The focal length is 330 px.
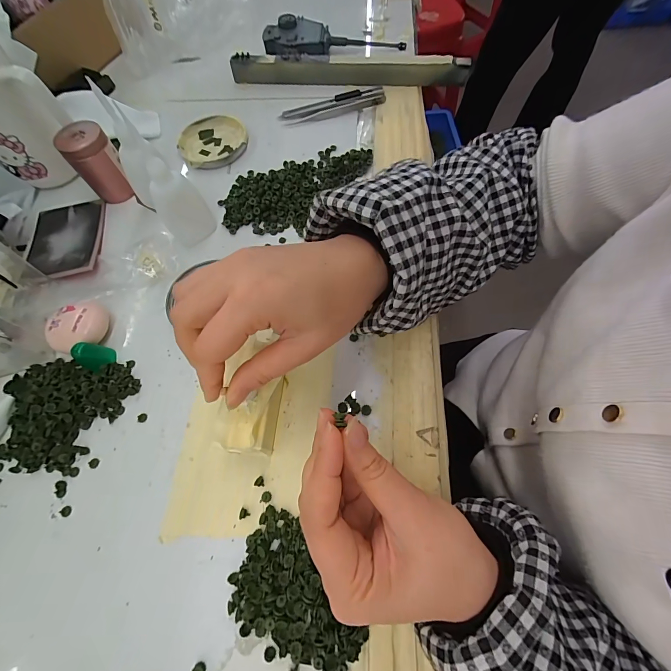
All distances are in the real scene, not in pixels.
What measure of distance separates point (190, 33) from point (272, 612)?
2.249 feet

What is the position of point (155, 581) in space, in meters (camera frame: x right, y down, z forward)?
(-0.121, 0.165, 0.223)

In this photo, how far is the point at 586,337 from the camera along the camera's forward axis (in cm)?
21.8

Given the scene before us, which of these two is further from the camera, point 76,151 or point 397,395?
point 76,151

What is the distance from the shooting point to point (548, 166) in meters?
0.26

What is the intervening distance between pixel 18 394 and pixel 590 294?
1.452 ft

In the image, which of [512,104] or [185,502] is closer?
[185,502]

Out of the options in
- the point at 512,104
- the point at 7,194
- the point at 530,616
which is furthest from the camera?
the point at 512,104

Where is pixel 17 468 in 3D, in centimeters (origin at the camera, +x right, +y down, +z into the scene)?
(-24.3, 10.1, 25.3)

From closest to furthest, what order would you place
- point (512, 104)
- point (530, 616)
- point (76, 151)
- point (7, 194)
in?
point (530, 616) < point (76, 151) < point (7, 194) < point (512, 104)

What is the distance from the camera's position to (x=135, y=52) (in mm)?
455

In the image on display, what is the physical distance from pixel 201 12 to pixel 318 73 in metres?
0.23

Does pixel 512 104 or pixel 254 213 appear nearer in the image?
pixel 254 213

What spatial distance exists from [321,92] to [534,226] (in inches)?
12.82

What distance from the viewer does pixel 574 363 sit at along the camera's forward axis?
0.22m

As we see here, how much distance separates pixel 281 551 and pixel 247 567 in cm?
2.4

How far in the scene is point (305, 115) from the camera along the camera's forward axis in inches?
15.92

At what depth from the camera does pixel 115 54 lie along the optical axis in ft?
1.51

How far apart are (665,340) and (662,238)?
0.06 meters

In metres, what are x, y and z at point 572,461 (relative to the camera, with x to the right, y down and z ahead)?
(0.146, 0.078, 0.204)

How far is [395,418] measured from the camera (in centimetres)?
25.6

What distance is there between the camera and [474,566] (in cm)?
15.6

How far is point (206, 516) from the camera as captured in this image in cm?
23.6
